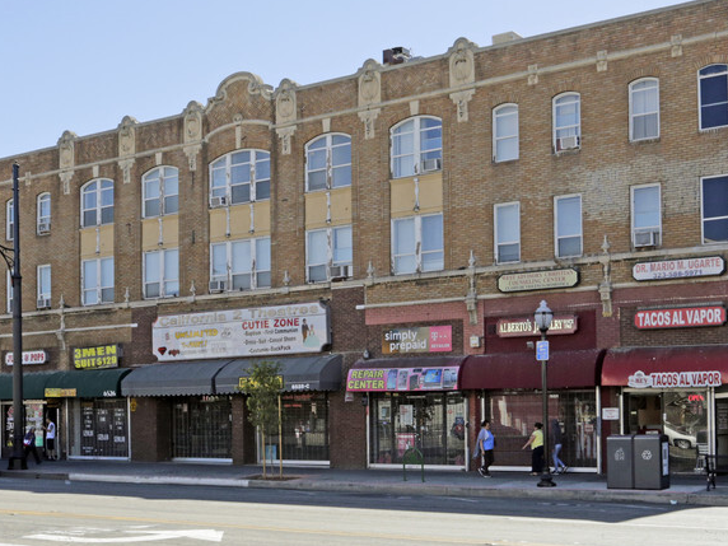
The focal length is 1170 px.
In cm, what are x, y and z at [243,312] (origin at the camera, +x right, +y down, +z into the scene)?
(-399, 130, 3899)

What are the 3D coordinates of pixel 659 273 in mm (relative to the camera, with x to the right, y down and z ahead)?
(7618, 1, 29937)

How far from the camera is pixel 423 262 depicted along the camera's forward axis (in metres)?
35.0

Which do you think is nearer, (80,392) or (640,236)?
(640,236)

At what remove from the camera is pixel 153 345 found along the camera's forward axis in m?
41.7

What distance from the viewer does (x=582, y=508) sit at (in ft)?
71.0

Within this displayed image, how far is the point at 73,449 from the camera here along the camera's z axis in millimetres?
44878

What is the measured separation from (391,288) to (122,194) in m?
12.9

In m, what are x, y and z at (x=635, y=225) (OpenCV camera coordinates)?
(7.22, -1.25, 30.89)

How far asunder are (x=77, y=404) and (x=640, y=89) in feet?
81.8

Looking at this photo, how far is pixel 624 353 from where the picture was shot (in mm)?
30061

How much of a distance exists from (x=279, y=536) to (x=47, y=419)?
103 ft

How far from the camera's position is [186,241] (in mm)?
41084

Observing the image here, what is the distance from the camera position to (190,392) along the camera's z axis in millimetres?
38995

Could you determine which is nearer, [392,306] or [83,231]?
[392,306]

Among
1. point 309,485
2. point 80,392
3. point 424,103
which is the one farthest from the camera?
point 80,392

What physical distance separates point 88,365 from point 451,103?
1801 centimetres

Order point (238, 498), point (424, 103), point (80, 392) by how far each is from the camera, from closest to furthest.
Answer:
point (238, 498), point (424, 103), point (80, 392)

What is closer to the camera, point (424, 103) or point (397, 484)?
point (397, 484)

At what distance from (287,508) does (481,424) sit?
12.0 metres

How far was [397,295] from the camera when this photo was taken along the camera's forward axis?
3522cm

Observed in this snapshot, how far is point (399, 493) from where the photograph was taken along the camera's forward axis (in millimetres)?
27195

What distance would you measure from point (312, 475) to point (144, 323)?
11.9 meters
